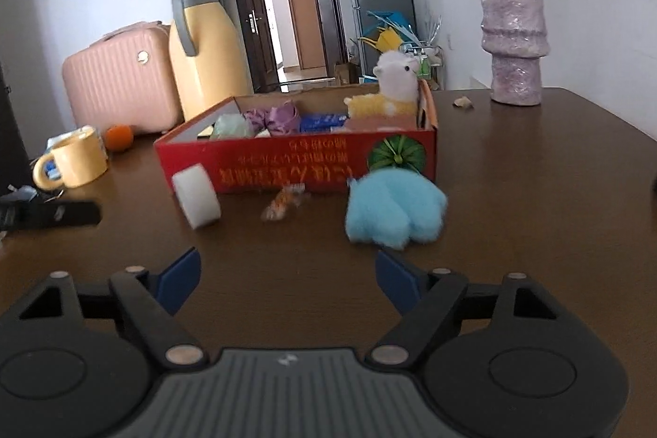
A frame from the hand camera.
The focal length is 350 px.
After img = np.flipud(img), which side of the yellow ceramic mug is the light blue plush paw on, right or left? right
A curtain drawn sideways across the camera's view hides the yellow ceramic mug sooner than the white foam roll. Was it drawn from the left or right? left
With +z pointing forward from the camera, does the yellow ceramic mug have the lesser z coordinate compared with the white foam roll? no
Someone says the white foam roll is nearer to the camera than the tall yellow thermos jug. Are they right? yes
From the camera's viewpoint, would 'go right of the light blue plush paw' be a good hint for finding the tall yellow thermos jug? no
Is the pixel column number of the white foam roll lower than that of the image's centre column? yes
